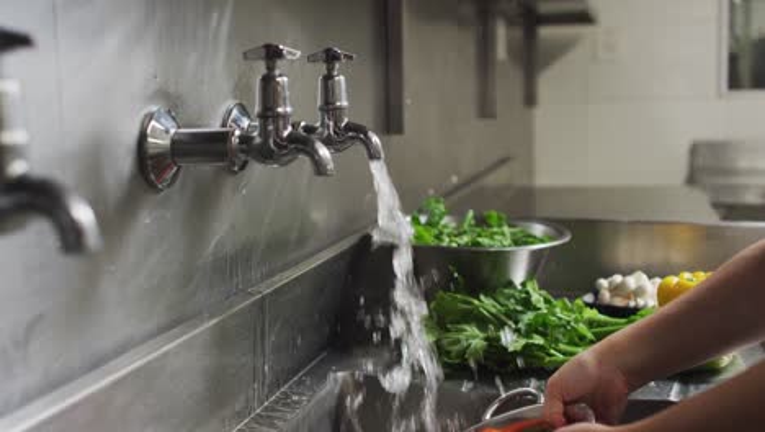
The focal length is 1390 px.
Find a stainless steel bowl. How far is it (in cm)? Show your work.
Position in the image: (487, 261)
Edge pixels: (417, 274), (569, 239)
Size in the image = √((569 − 417)² + (274 − 239)²) = 156 px
Actual size ≈ 23.8 cm
Distance from the camera = focal length × actual size ÷ size in the image = 1390 × 23.8 ÷ 156 = 212.1 cm
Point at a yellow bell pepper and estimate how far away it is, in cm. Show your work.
Position in the image: (679, 285)
Edge pixels: (656, 297), (710, 272)
Size in the image = √((710 − 656)² + (297 − 272)²) = 60 px
Actual size ≈ 9.2 cm
Distance from the camera = focal length × actual size ÷ size in the image = 1390 × 9.2 ÷ 60 = 213.1 cm
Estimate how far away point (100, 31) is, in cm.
154.1
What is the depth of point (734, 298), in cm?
165.0
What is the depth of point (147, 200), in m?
1.630
